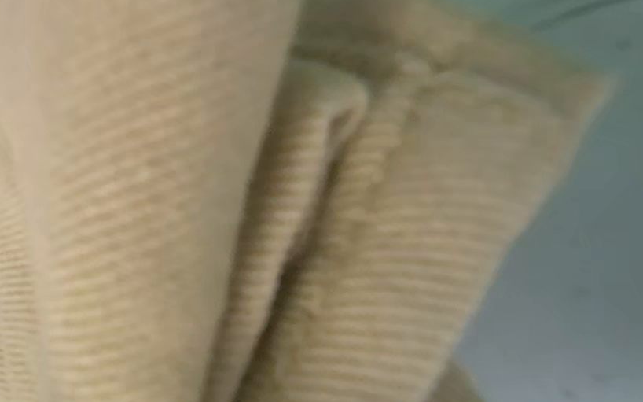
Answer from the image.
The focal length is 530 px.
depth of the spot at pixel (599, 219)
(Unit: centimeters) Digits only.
13.9

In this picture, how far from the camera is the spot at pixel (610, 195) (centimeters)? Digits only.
13.8

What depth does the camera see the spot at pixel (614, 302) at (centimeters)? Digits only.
13.7

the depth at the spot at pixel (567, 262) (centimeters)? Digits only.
13.9

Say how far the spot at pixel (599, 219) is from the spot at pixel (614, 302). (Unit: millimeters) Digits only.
17

